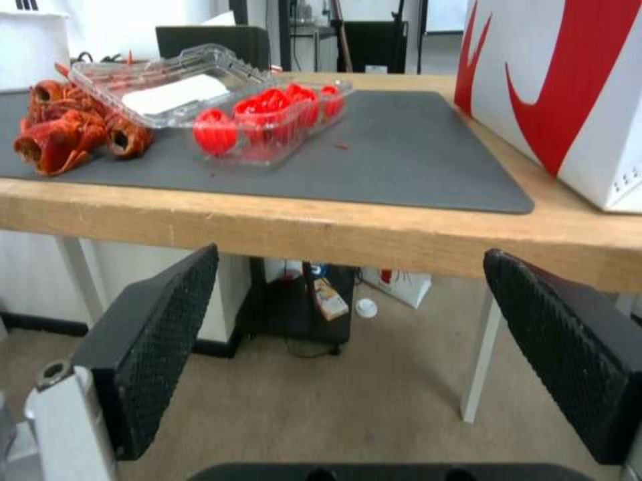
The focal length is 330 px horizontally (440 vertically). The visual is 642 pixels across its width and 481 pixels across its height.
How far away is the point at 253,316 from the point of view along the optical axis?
1.309 meters

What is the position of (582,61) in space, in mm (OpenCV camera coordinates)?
(185, -97, 228)

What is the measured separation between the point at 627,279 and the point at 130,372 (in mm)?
246

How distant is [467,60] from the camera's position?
40.9 cm

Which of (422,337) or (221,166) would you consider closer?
(221,166)

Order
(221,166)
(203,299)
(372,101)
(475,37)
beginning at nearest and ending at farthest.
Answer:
1. (203,299)
2. (221,166)
3. (475,37)
4. (372,101)

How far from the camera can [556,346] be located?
87mm

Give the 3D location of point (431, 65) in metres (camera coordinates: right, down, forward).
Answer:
(0.858, -1.043, 2.529)

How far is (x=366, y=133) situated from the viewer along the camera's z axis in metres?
0.341

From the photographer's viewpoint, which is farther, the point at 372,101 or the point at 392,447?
the point at 392,447

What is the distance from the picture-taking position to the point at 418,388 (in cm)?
113.9

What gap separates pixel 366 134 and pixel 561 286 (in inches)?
10.39

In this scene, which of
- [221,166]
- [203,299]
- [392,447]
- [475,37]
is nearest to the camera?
[203,299]

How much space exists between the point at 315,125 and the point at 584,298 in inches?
10.68

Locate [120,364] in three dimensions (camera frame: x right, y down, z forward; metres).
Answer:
(-0.043, 0.020, 0.069)

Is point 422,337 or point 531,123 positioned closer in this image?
point 531,123

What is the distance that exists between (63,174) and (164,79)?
143 mm

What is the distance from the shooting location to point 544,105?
0.871 ft

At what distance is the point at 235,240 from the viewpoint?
0.212 meters

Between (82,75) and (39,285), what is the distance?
1.386m

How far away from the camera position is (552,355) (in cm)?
8.9

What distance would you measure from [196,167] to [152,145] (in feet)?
0.246

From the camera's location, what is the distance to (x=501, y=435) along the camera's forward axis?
3.310 feet
